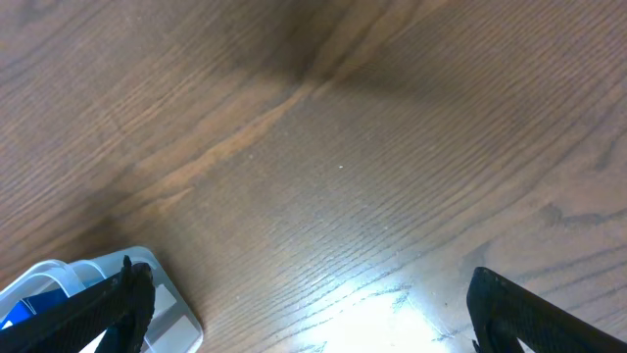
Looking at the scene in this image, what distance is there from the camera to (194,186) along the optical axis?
294 mm

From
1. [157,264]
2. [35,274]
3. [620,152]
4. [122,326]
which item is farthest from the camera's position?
[157,264]

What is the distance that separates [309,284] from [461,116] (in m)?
0.193

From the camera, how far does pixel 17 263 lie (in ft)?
1.061

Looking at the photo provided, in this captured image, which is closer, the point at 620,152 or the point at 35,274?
the point at 35,274

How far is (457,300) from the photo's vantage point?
0.263m

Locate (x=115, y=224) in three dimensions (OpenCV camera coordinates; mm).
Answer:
(-190, 47, 306)

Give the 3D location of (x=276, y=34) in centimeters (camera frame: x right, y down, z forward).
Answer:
(-3.0, -12.3, 27.9)

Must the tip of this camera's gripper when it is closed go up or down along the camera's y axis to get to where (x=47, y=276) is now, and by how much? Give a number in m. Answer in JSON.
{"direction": "down", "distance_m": 0.032}

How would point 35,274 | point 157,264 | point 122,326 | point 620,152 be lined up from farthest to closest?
point 157,264, point 620,152, point 35,274, point 122,326

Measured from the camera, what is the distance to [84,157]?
309 millimetres

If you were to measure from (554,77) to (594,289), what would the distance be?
16.9cm

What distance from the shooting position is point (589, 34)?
243 mm

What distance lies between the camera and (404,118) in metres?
0.265

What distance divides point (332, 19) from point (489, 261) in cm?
24.1

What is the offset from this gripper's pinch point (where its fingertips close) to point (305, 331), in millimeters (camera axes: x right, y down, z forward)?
(-5, 105, 187)

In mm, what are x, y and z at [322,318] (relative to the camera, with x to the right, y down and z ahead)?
(11, 126, 279)

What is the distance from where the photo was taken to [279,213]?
283 mm

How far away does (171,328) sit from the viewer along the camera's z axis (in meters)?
0.270

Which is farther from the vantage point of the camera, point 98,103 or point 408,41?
point 98,103

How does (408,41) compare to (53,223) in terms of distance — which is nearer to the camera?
(408,41)

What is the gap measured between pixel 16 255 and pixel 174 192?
0.189 metres

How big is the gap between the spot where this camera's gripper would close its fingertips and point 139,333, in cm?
4.9

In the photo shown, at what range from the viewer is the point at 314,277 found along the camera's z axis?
0.917 ft

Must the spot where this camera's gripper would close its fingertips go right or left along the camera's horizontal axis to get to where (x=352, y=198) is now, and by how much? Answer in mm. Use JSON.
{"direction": "right", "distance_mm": 36}

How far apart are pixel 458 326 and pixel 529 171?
0.140 meters
